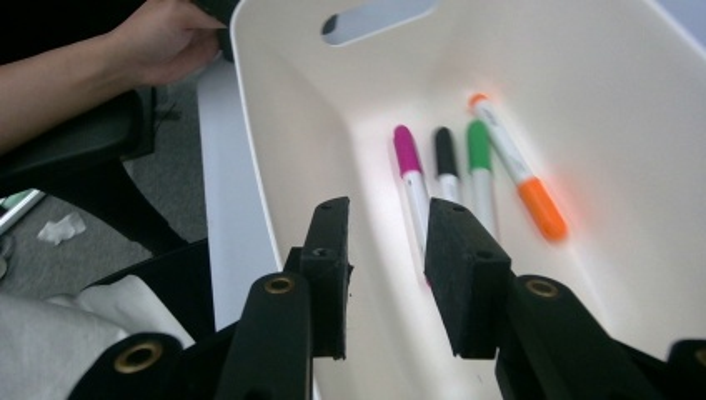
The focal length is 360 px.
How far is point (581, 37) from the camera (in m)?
0.199
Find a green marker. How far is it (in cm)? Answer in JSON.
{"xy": [477, 134], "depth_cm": 27.8}
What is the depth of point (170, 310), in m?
0.381
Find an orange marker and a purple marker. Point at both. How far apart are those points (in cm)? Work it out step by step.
Orange marker: at (533, 194), depth ≈ 25.3 cm
Purple marker: at (405, 149), depth ≈ 28.4 cm
Difference in the image plane ≈ 9.3 cm
Depth difference = 28.4 - 25.3 = 3.1 cm
Straight-line distance = √(difference in the image plane² + depth difference²) = √(9.3² + 3.1²) = 9.8 cm
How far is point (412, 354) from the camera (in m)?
0.241
